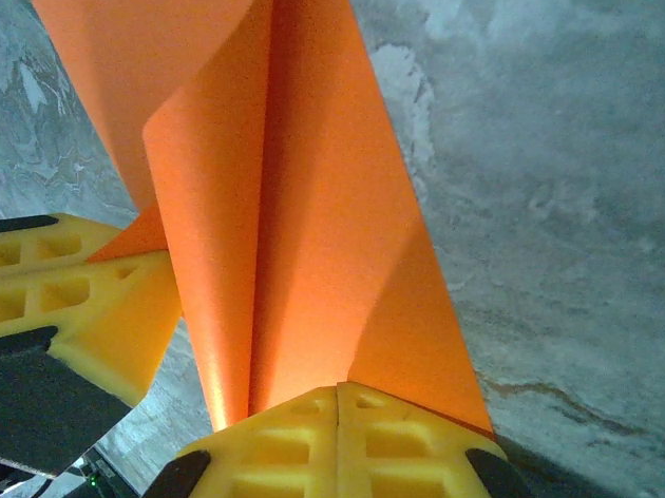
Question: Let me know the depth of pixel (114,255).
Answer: 0.109 m

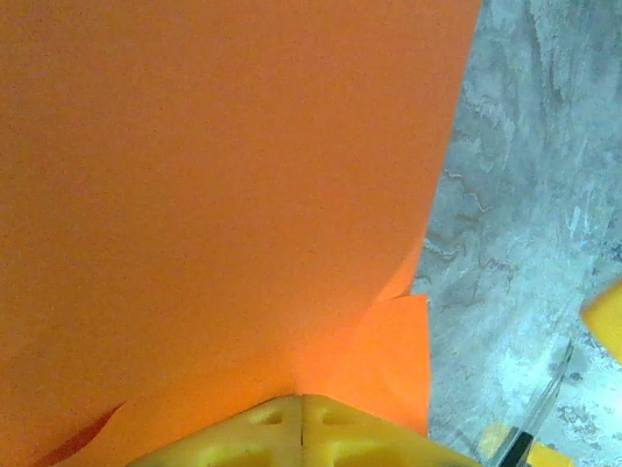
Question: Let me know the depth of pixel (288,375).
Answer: 0.088 m

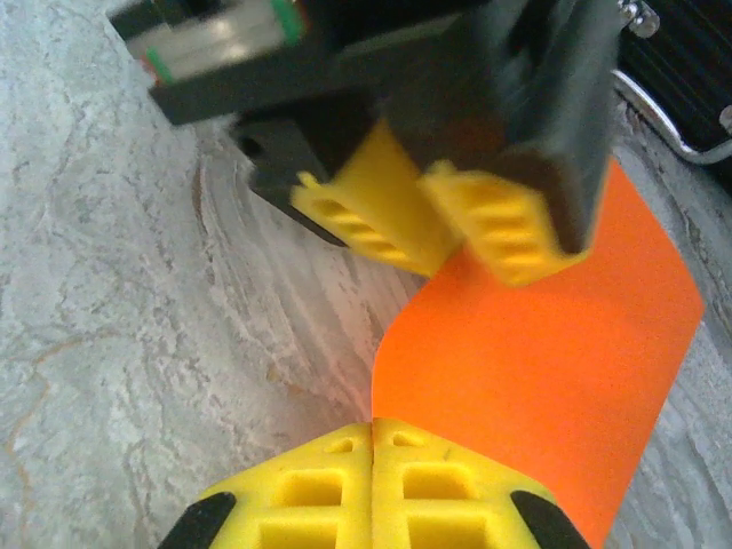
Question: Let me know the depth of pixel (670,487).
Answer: 0.160 m

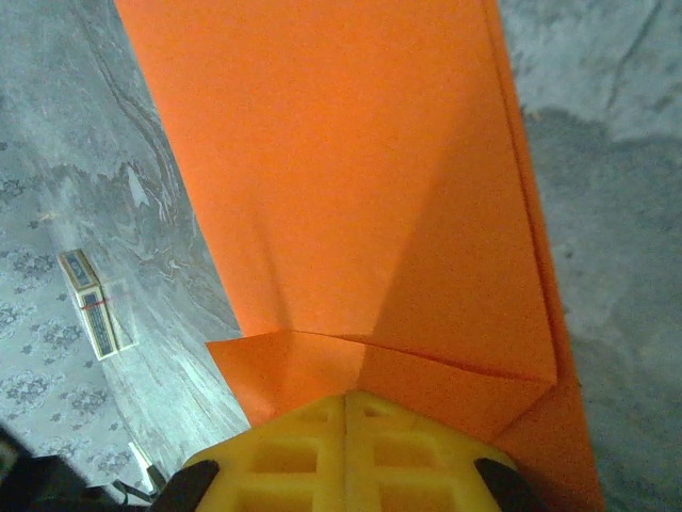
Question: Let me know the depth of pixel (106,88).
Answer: 0.162 m

